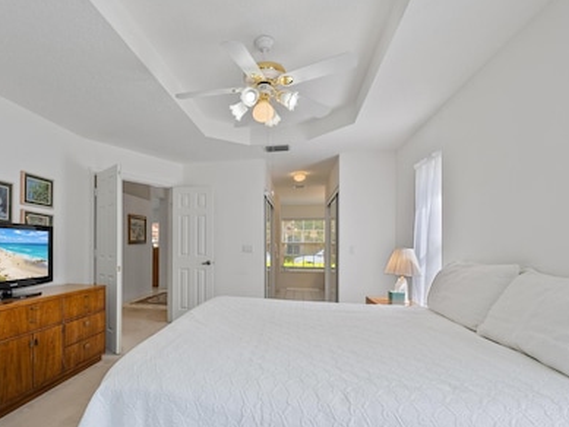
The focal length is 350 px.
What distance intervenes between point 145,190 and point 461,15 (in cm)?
646

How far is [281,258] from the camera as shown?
8811 mm

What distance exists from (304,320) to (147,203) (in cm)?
658

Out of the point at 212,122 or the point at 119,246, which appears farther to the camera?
the point at 212,122

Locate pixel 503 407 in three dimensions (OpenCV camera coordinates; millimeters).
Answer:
(660, 613, 1182)

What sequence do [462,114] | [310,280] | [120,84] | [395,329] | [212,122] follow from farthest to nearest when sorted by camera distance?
[310,280] > [212,122] > [462,114] > [120,84] > [395,329]

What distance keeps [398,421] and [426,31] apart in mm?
2195

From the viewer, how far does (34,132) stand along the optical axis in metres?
3.08

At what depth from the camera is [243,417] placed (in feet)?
3.72

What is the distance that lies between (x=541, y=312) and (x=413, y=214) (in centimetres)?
272

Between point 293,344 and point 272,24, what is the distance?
2090 mm

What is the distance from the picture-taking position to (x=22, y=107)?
294 centimetres

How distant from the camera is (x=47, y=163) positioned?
10.6 feet

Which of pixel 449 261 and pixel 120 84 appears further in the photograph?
pixel 449 261

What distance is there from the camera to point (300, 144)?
470 centimetres

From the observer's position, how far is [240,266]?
5198mm

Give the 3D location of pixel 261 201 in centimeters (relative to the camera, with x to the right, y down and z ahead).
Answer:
(-42, -16, 531)

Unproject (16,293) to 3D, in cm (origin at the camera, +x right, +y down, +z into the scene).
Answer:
(-229, 68, 252)

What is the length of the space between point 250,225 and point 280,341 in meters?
3.56

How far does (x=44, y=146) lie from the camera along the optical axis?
3.21 metres

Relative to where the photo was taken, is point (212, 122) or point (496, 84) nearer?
point (496, 84)

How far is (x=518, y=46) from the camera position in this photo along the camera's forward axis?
8.32 ft

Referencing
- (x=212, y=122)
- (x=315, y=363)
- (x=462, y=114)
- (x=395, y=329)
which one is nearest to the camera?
(x=315, y=363)
